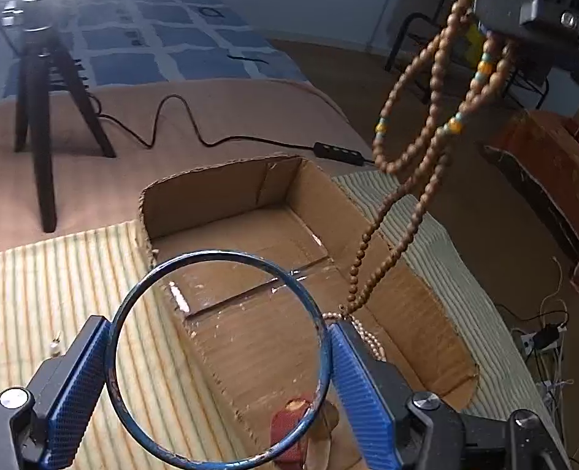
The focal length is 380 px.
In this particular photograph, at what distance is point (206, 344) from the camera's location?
266 millimetres

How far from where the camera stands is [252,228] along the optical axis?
0.352 metres

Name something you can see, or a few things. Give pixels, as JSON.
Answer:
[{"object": "blue bangle", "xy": [218, 361]}, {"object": "brown bead necklace", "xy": [417, 141]}]

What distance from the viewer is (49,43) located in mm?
228

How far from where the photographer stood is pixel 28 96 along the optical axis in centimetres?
23.7

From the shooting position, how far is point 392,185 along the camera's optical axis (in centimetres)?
48.7

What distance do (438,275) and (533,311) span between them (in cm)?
84.6

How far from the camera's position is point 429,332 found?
0.292m

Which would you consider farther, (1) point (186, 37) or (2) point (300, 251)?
(1) point (186, 37)

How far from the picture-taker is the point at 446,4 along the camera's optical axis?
1885mm

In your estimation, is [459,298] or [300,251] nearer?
[300,251]

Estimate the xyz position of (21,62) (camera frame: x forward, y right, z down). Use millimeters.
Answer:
(239, -221, -151)

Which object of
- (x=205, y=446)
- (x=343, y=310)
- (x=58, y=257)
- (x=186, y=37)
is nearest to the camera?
(x=205, y=446)

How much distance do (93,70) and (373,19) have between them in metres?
1.845

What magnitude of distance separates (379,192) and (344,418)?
29.3 centimetres

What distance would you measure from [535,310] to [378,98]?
1075 millimetres

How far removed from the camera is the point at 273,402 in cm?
25.3

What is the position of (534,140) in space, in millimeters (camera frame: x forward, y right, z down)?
(1322, 1058, -377)
